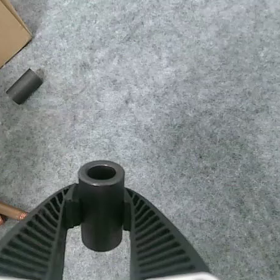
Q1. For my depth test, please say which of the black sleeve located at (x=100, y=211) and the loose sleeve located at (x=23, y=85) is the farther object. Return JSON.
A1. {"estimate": "loose sleeve"}

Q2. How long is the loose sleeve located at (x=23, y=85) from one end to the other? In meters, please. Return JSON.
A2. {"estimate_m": 0.035}

